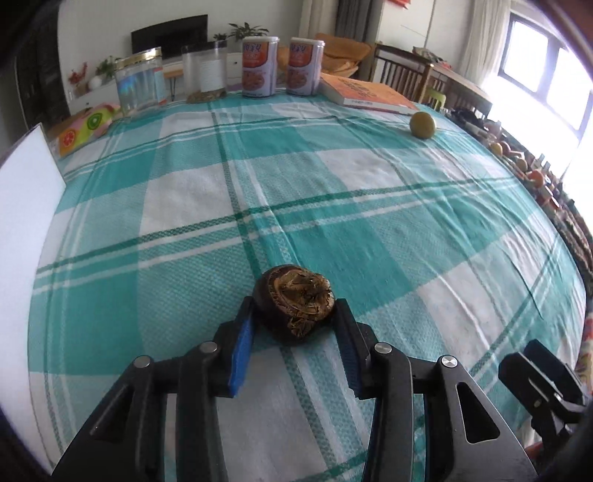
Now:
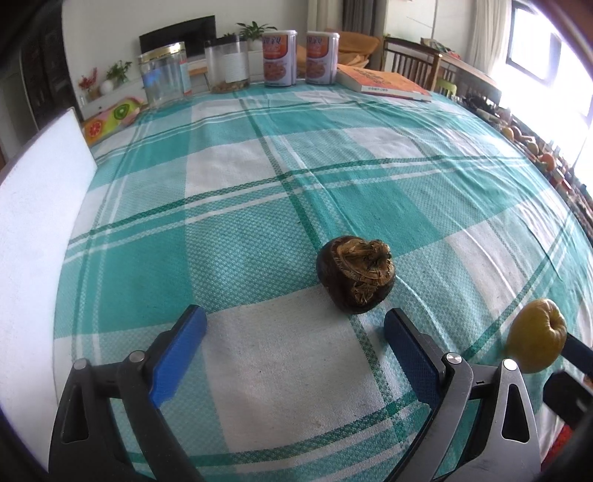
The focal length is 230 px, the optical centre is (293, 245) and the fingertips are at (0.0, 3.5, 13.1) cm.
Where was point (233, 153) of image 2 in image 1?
[193, 182]
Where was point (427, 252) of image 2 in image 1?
[392, 309]
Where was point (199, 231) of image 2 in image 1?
[150, 280]
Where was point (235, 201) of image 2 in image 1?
[188, 244]
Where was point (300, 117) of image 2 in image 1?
[271, 136]
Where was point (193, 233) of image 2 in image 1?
[144, 282]
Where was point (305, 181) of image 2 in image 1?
[263, 223]
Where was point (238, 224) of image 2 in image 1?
[188, 275]
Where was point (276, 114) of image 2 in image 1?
[246, 132]
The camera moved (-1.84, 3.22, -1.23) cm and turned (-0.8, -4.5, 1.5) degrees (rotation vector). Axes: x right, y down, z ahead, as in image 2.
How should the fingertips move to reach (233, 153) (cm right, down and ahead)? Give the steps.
Match in image 1: (193, 182)
Lens distortion: too large to triangulate
Depth by eye ≈ 20.6 cm
Right of the camera ≈ -5.8 cm
Down from the camera ≈ -9.0 cm
From the fingertips = (right, down, depth) - fingertips = (-5.8, -9.0, 20.6) - (0.0, 3.5, 13.1) = (-5.8, -12.5, 7.5) cm
If I closed now, would that point be between the fingertips? no
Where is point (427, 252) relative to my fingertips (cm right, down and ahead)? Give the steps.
Match in image 1: (392, 309)
Lens distortion: too large to triangulate
Depth by eye ≈ 13.9 cm
Right of the camera ≈ 9.2 cm
Down from the camera ≈ 0.5 cm
From the fingertips = (right, down, depth) - fingertips = (9.2, 0.5, 13.9) - (0.0, 3.5, 13.1) = (9.2, -3.0, 0.8) cm
If I closed now, would that point be between the fingertips? no
